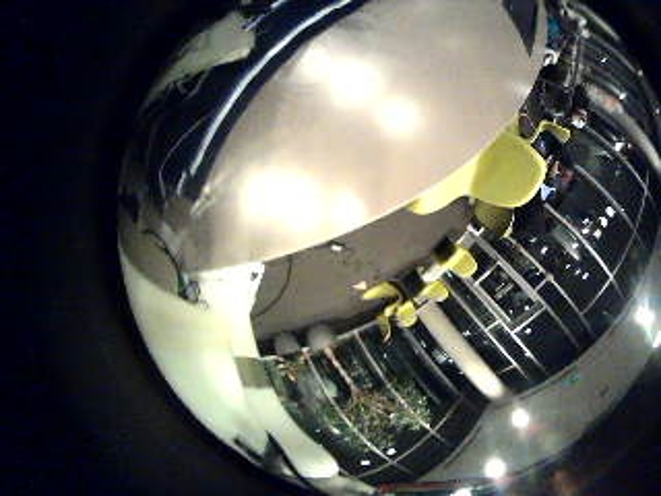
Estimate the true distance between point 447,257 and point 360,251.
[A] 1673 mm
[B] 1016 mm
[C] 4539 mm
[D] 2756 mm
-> A
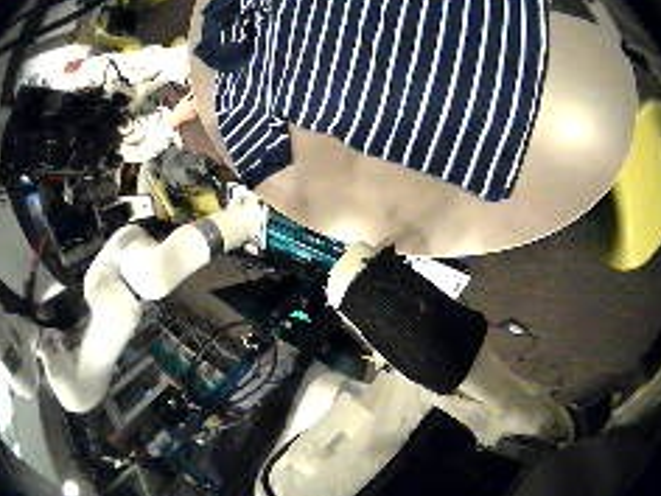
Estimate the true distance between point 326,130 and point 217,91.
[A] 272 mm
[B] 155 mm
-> A
